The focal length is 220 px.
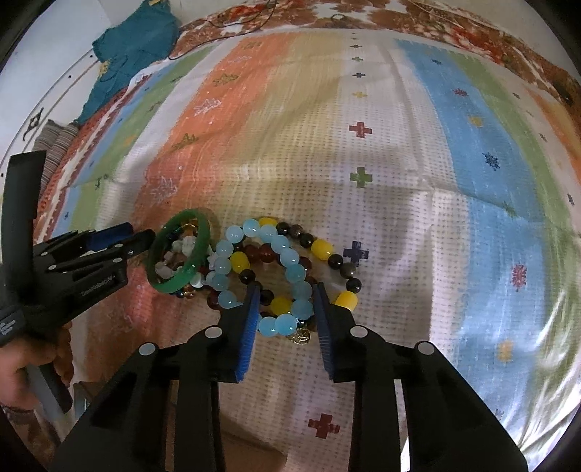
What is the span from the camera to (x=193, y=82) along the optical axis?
282 millimetres

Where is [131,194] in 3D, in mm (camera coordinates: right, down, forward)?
(-183, -50, 209)

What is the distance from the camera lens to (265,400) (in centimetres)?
11.6

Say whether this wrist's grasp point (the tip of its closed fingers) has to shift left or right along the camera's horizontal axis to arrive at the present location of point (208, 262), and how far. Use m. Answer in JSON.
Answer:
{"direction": "left", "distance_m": 0.056}

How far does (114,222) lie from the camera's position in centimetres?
19.9

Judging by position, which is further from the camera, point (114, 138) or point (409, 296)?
point (114, 138)

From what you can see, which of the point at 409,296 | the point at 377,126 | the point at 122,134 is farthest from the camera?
the point at 122,134

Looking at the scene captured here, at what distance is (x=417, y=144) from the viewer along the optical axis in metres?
0.157

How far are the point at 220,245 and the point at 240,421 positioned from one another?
12.4 cm

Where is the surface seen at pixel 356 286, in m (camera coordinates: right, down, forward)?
(0.039, 0.029, 0.125)

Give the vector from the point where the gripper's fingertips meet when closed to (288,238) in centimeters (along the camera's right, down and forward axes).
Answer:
(-0.2, -3.6, 2.1)

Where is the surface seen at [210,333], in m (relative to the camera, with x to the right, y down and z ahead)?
(-0.030, 0.036, 0.074)

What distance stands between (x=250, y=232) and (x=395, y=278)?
3.78 inches

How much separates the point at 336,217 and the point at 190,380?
0.127 metres

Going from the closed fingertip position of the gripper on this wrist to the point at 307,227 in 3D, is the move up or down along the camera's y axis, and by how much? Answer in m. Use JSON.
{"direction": "up", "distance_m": 0.043}

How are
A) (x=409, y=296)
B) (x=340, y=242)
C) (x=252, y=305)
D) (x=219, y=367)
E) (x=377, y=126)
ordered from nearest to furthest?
1. (x=219, y=367)
2. (x=252, y=305)
3. (x=409, y=296)
4. (x=340, y=242)
5. (x=377, y=126)

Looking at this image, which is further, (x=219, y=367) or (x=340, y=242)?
(x=340, y=242)

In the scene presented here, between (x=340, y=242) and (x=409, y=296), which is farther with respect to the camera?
(x=340, y=242)

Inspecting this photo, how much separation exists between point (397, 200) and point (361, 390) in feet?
0.417

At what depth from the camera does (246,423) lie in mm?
110

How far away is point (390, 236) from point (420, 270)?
3.0 centimetres

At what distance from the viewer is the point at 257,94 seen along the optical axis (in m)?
0.228

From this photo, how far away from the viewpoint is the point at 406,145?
0.159 m

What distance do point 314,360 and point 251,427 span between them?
6.9 centimetres

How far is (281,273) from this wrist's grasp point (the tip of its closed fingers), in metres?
0.022

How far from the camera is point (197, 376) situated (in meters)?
0.055

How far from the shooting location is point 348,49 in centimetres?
24.8
